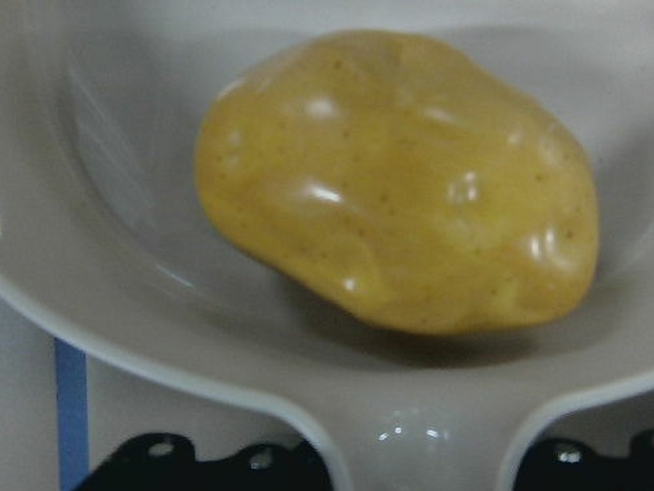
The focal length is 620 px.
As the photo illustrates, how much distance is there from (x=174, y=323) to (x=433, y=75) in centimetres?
9.8

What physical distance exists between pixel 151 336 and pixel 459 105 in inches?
3.75

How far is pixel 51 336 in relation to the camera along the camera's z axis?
0.200m

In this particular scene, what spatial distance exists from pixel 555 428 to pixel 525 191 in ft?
0.329

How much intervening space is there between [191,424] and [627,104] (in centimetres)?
17.1

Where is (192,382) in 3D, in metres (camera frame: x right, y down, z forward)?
(-0.028, 0.029, 0.130)

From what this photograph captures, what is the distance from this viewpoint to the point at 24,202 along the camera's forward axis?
0.159 meters

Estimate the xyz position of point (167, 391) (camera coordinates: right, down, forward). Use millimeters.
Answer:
(-51, 47, 201)

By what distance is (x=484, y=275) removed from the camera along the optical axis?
13.1cm

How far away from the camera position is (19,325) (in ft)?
0.656

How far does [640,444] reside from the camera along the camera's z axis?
0.102 m

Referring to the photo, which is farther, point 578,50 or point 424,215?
point 578,50

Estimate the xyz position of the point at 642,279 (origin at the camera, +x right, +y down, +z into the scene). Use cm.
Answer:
(9.1, 1.0, 17.2)

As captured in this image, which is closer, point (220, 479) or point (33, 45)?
point (220, 479)

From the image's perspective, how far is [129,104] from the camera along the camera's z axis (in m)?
0.187

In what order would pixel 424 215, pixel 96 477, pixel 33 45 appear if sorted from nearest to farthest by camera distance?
pixel 96 477
pixel 424 215
pixel 33 45

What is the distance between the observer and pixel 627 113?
0.610 feet

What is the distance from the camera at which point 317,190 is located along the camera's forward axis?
132 mm

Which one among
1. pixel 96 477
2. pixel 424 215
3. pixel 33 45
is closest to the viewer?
pixel 96 477

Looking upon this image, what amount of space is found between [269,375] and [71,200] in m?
0.081

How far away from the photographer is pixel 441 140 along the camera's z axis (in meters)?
0.130

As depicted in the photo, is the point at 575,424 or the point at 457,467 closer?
the point at 457,467
